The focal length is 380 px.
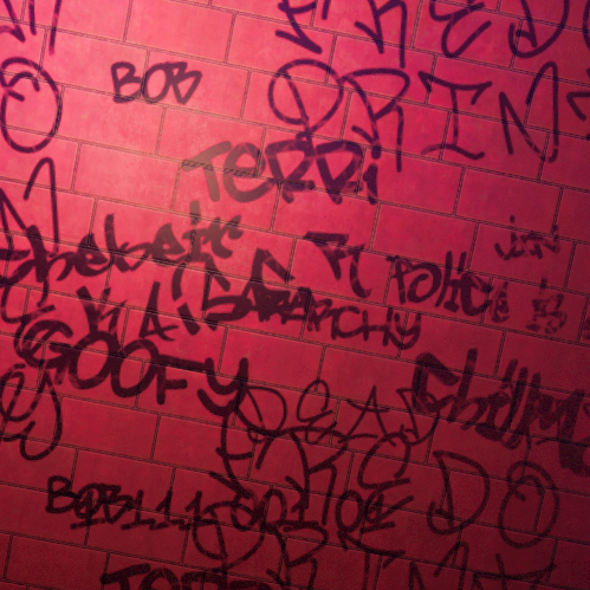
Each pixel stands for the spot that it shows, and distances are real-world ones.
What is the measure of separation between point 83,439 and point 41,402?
55cm

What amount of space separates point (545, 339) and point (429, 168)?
208cm

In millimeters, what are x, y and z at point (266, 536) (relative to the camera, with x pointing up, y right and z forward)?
(-2478, -300, 3746)

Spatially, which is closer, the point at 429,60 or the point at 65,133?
the point at 65,133

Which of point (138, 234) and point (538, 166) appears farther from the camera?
point (538, 166)

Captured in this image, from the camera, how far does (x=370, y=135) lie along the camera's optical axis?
3874mm

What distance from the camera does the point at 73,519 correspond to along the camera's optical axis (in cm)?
358

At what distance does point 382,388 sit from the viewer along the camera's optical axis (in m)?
3.86

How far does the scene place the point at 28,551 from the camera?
3.54 meters

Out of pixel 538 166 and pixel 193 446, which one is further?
pixel 538 166

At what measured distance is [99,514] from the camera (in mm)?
3604

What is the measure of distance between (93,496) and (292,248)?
3210mm

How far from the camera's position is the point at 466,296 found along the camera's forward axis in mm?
3941

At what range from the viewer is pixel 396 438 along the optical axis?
12.7 ft

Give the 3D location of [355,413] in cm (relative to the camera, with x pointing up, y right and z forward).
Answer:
(-121, 60, 384)

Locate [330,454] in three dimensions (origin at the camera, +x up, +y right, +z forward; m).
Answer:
(-1.63, 0.35, 3.81)

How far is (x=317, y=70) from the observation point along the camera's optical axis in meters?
3.84

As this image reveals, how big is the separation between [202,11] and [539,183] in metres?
3.71

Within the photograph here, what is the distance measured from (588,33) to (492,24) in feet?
3.11

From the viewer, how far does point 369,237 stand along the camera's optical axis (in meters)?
3.86

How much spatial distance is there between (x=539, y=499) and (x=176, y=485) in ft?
12.2
